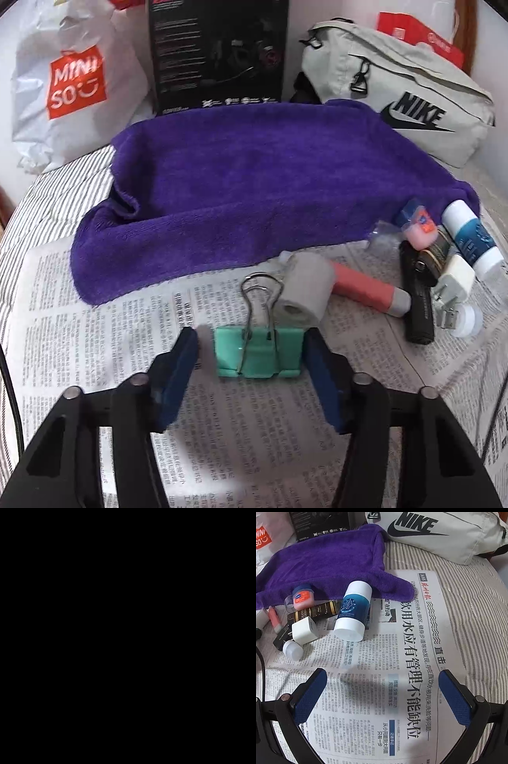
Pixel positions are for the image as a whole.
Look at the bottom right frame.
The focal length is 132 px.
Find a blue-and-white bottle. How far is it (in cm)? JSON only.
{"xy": [352, 610], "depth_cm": 14.4}
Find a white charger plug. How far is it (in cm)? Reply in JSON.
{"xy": [303, 631], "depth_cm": 14.3}
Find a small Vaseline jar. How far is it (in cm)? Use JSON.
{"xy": [302, 595], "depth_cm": 16.0}
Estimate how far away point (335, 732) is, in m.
0.11
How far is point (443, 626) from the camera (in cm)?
17.0
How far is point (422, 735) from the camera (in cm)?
10.9
